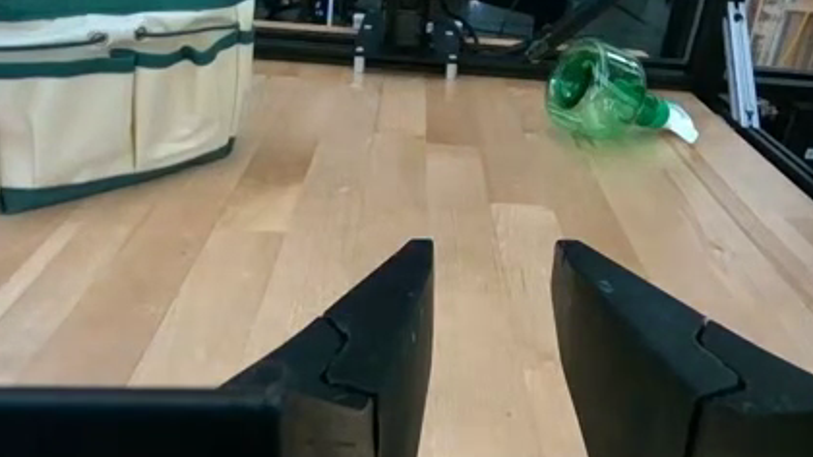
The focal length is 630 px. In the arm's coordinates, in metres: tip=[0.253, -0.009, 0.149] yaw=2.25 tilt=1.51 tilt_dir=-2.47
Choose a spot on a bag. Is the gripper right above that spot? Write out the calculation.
Bag: at (72, 55)
Where the gripper would land: below the image
Gap right in the image ~ -0.230 m
Gap up in the image ~ 0.283 m
Image right, in the arm's axes = (cos(yaw), sin(yaw)) = (cos(2.25), sin(2.25)) = (-0.628, 0.778)
Image up, in the arm's axes = (-sin(yaw), cos(yaw)) = (-0.778, -0.628)
Move = gap right * image right + gap up * image up = -0.230 * (-0.628, 0.778) + 0.283 * (-0.778, -0.628) = (-0.076, -0.357) m
Target = tip + move = (0.253, -0.009) + (-0.076, -0.357) = (0.177, -0.366) m
Distance to move = sqrt((-0.076)**2 + (-0.357)**2) = 0.365 m
Lined up (within 0.02 m)? 0.365 >= 0.02, so no
